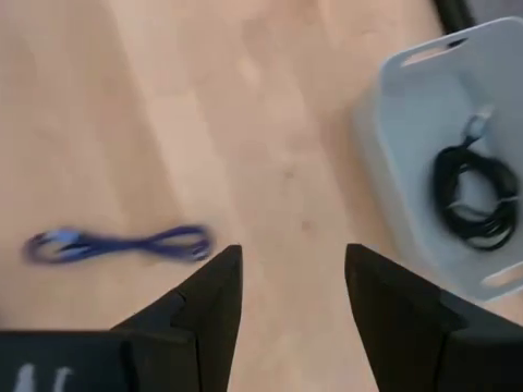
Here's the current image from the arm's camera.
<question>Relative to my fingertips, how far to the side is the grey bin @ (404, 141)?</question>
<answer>right: 13 cm</answer>
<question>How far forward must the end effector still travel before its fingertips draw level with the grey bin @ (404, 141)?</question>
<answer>around 23 cm</answer>
